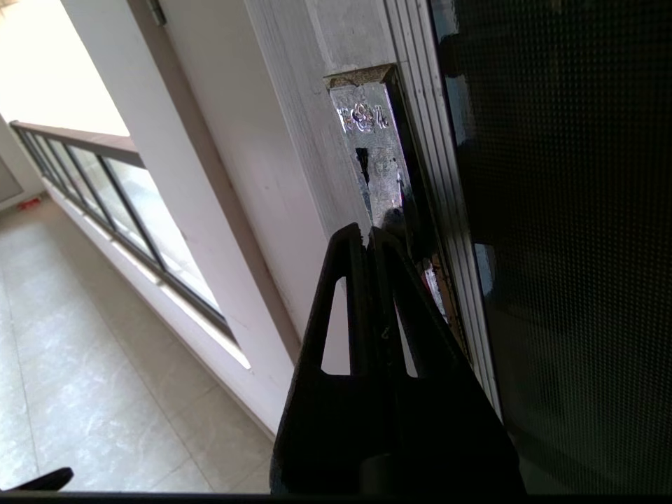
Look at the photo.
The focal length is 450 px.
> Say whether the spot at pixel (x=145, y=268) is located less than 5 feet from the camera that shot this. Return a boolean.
False
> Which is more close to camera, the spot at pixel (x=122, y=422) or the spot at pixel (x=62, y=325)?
spot at pixel (x=122, y=422)
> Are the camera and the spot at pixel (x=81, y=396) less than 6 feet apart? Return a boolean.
False
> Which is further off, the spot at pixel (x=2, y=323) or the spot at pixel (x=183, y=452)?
spot at pixel (x=2, y=323)
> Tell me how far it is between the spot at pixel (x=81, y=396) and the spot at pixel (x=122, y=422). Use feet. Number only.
1.6
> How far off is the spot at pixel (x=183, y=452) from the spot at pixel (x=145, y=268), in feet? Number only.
3.3
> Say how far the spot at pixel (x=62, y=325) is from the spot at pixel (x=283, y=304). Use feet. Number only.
10.3
